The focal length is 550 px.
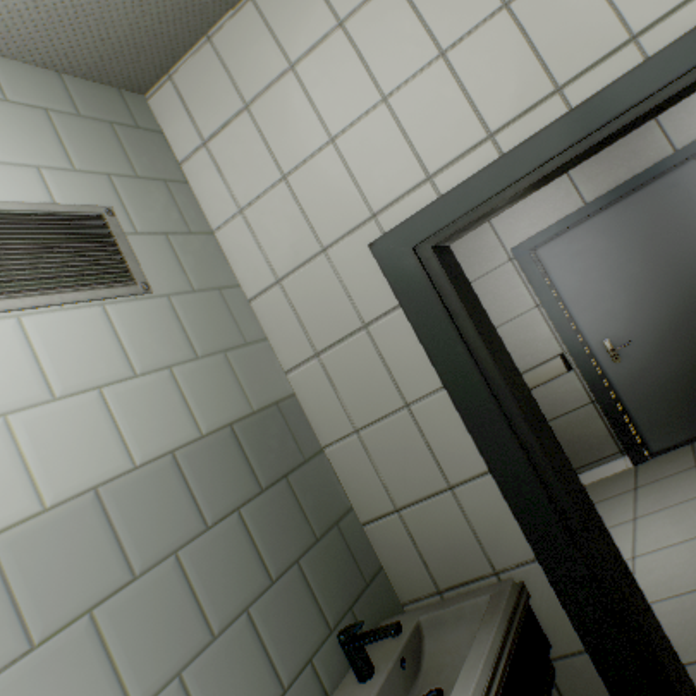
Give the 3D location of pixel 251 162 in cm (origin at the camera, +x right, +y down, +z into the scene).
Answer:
(-38, -75, 220)

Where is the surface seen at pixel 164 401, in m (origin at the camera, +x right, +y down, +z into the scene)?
(-0.55, 0.15, 1.83)

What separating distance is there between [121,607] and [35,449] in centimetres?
43

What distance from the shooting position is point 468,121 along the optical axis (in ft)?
5.71

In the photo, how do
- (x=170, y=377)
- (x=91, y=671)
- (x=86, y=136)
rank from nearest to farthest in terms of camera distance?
1. (x=91, y=671)
2. (x=170, y=377)
3. (x=86, y=136)

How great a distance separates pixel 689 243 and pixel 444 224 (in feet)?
11.0

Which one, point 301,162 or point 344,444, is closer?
point 301,162

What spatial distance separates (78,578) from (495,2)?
1.98 m

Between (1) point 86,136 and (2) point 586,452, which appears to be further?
(2) point 586,452

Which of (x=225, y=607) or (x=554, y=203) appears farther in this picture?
(x=554, y=203)

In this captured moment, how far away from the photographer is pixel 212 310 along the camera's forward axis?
2.15 metres

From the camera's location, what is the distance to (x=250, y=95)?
7.03ft

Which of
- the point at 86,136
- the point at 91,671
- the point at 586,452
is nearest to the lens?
the point at 91,671

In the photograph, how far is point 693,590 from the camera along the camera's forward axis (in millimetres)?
2812

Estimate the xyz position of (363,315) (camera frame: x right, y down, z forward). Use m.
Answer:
(0.07, -0.13, 2.08)

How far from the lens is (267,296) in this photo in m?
2.29

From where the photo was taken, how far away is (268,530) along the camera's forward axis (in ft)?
6.30

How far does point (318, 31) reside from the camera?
1945mm

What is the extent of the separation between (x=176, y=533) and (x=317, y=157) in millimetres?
1331

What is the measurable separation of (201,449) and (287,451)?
371 millimetres

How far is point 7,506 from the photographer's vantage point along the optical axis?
4.61 ft

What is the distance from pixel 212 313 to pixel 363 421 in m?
0.70

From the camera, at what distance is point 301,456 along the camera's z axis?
218 centimetres
